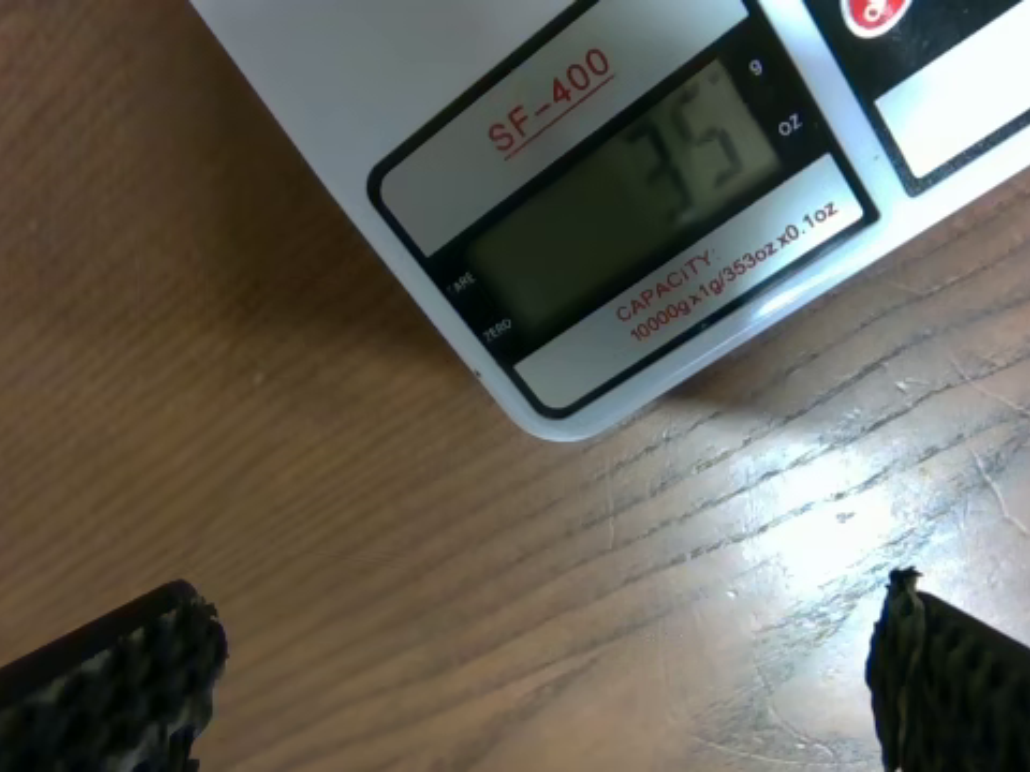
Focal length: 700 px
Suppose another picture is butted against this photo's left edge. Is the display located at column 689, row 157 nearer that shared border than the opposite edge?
No
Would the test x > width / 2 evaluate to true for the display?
Yes
